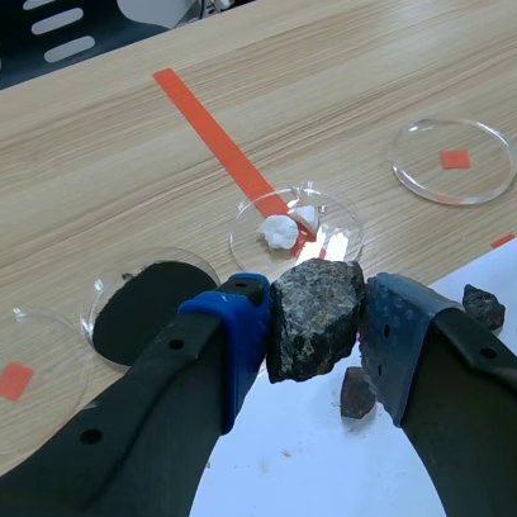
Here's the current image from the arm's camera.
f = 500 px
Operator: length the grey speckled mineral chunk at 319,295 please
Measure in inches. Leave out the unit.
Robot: 1.4
